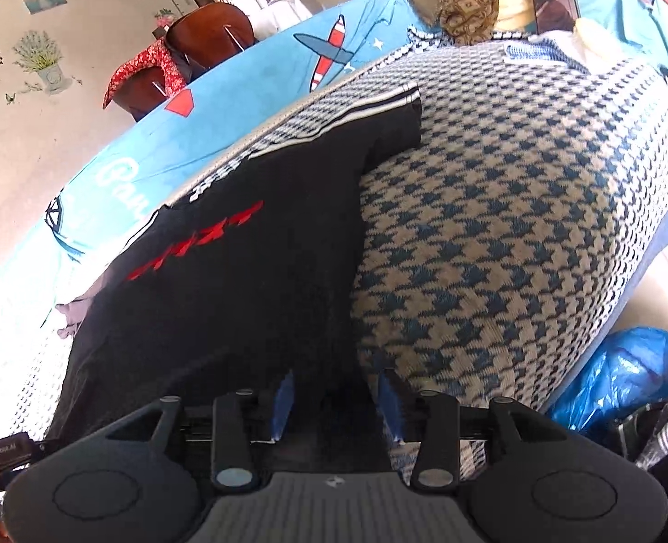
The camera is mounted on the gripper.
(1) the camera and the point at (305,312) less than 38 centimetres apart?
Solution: yep
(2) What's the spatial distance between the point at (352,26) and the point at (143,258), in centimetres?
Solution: 61.7
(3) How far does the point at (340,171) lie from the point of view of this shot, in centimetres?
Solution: 30.9
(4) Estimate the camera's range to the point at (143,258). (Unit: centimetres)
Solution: 42.2
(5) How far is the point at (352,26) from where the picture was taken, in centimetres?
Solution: 59.7
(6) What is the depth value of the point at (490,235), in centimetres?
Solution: 19.8
